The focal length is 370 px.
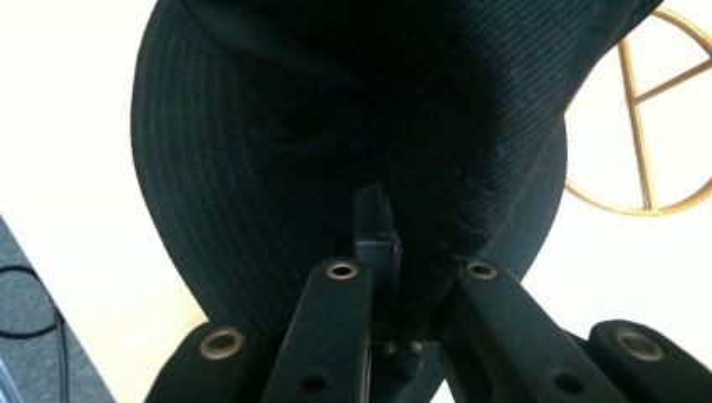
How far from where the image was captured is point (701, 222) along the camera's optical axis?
0.249 meters

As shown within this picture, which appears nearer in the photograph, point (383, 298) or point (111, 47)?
point (383, 298)

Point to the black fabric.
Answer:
[353,118]

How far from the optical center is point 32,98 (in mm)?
246

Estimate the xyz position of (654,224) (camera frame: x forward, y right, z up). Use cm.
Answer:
(24.8, 20.4, -1.5)

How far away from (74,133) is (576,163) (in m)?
0.345

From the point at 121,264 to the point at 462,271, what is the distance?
234 mm

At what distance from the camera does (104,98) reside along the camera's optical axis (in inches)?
9.75

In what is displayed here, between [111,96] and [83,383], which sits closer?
[111,96]

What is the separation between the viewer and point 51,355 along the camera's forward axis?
0.801m

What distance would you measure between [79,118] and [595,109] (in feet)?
1.180

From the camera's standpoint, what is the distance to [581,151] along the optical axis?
25.5cm

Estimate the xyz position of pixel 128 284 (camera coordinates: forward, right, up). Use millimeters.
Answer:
(231, -145, -53)

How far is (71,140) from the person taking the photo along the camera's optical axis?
24.3 centimetres

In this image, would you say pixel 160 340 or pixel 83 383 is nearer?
pixel 160 340

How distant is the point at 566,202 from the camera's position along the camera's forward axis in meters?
0.249

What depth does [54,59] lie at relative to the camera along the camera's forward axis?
25.0 cm
